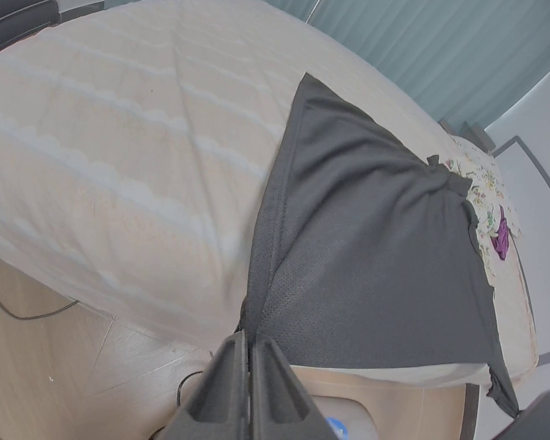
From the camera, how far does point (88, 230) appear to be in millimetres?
110

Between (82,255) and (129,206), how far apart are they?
51 millimetres

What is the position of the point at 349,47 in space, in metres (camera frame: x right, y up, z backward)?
(0.559, 1.217, -1.279)

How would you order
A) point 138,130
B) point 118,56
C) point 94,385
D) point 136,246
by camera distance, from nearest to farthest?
point 136,246
point 138,130
point 118,56
point 94,385

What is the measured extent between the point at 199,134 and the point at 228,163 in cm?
4.0

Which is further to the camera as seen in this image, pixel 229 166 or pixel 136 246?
pixel 229 166

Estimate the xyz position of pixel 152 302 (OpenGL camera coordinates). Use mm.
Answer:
(-92, -64, -143)

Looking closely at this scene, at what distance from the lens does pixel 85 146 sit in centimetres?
12.1

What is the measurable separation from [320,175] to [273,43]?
0.454m

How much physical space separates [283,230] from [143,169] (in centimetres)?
11.3

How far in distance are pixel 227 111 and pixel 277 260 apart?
0.170 meters

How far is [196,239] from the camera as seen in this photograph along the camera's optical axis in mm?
137

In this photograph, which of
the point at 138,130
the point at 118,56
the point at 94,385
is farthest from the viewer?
the point at 94,385

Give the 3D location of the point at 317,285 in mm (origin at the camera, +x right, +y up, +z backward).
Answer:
(32, -48, -157)

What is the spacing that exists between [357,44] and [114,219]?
1812 millimetres

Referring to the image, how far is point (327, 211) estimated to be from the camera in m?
0.194

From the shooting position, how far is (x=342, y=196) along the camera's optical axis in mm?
210

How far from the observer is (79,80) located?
0.469 ft

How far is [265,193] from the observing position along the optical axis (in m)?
0.167

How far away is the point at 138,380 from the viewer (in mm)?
352

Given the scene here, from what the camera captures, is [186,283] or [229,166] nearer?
[186,283]

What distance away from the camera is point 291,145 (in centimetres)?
20.9

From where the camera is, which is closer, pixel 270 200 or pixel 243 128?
pixel 270 200
